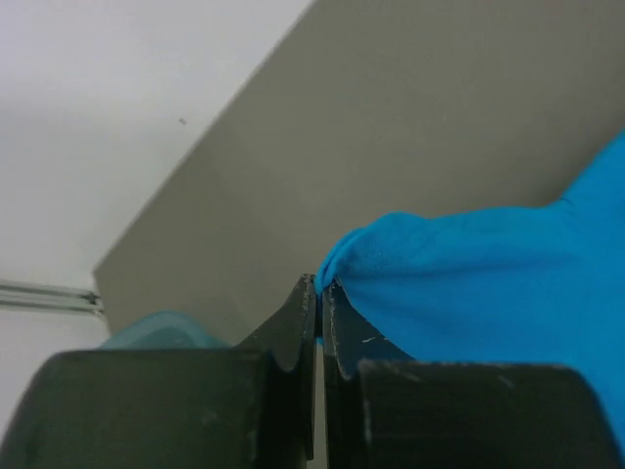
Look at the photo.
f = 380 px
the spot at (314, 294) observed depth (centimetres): 12
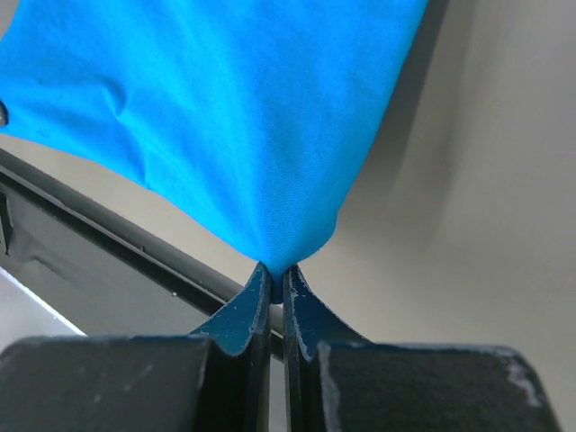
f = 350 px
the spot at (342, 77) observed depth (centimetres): 13
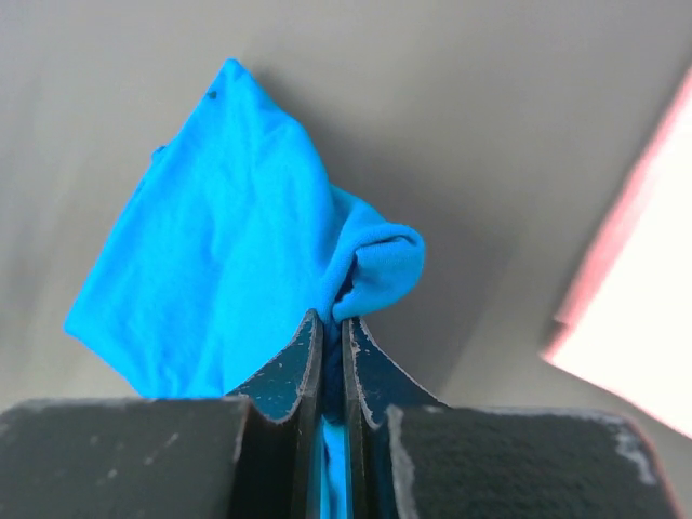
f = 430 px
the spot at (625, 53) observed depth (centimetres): 22
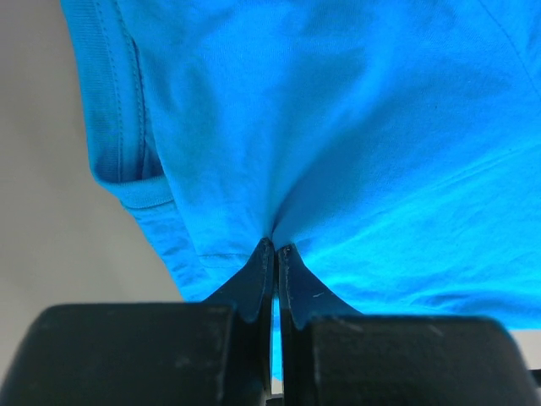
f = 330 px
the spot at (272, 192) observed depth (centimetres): 16
